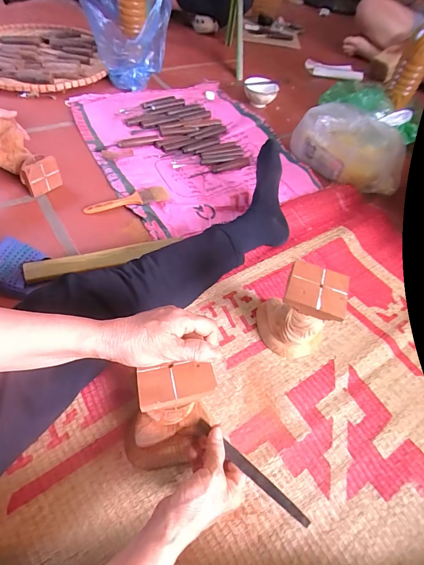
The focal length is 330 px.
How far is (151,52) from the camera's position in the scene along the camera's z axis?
99.2cm

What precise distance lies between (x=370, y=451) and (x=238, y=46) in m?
1.301

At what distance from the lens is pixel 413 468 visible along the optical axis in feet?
1.548

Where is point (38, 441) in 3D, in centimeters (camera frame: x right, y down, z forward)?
(-22.9, 21.0, 44.2)

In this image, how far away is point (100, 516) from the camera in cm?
40.4

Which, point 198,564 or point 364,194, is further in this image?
point 364,194

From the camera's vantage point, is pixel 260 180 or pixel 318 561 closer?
pixel 318 561

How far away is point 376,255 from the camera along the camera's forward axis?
0.708 m

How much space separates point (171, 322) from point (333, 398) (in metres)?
0.320

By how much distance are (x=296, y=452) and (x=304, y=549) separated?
0.106 meters

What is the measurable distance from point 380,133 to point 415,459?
0.671 metres

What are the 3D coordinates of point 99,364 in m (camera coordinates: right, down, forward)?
(-0.164, 0.120, 0.489)

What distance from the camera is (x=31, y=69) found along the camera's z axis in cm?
101.3

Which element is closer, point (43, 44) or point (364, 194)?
point (364, 194)

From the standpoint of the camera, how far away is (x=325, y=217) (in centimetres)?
76.0

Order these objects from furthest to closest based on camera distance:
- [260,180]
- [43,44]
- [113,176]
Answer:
1. [43,44]
2. [113,176]
3. [260,180]

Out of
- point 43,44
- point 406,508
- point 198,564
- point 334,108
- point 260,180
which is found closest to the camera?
point 198,564

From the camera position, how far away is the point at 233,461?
40.1cm

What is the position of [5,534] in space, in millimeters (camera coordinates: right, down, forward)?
(-237, 289, 384)

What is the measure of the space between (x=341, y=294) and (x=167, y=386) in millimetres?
250

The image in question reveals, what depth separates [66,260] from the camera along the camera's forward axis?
1.909 ft

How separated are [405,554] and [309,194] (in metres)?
0.665

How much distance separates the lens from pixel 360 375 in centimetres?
54.6
